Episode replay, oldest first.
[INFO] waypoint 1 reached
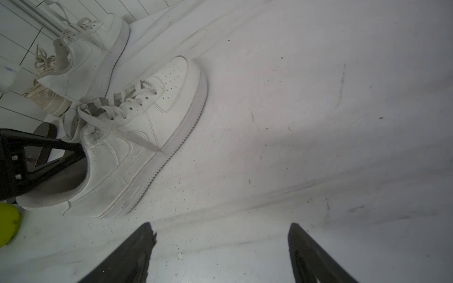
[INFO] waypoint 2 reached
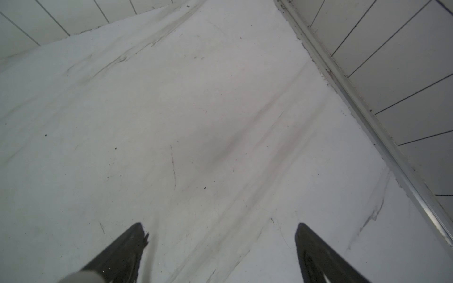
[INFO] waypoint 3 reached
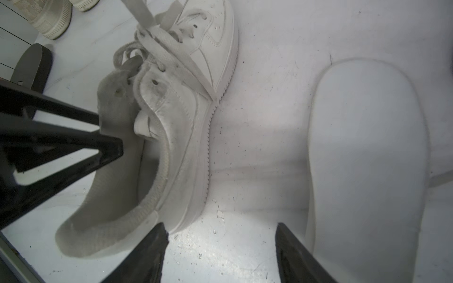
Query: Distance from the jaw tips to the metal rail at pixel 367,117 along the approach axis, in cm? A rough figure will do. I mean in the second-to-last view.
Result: Around 19 cm
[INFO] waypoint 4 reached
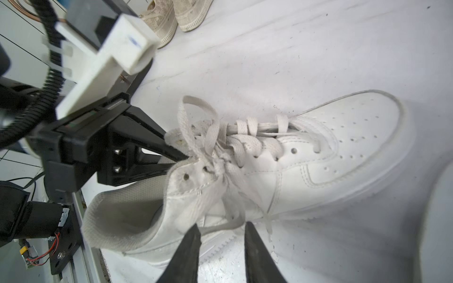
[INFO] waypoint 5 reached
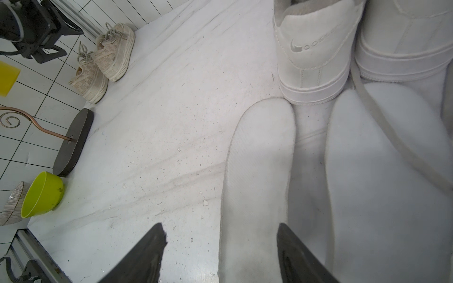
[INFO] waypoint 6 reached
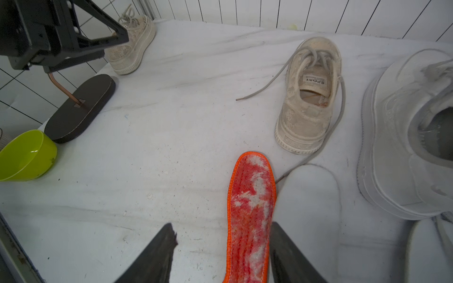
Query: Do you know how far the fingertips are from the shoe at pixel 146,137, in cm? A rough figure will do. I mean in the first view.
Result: Around 18 cm
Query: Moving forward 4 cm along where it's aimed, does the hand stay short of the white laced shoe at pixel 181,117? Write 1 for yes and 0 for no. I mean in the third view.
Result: 1
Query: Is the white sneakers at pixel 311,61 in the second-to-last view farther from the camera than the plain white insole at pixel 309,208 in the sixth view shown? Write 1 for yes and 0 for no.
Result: 0
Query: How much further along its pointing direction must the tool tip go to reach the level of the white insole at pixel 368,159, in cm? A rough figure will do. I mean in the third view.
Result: Around 6 cm
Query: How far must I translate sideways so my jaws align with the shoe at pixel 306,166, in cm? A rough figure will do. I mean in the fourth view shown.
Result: Right: 6 cm
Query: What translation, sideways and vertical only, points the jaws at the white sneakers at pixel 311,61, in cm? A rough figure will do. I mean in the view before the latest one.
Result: Right: 8 cm and up: 8 cm
